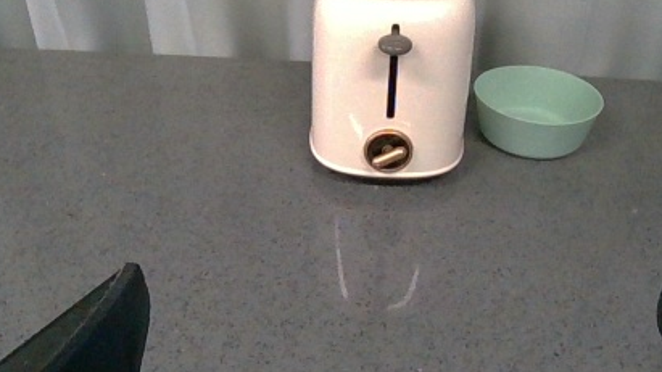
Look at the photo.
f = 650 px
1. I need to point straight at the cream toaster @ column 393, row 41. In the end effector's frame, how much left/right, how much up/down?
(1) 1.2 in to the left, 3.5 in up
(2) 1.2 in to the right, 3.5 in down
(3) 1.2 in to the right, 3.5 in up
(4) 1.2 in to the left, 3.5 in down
2
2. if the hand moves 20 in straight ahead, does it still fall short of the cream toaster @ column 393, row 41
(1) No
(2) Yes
1
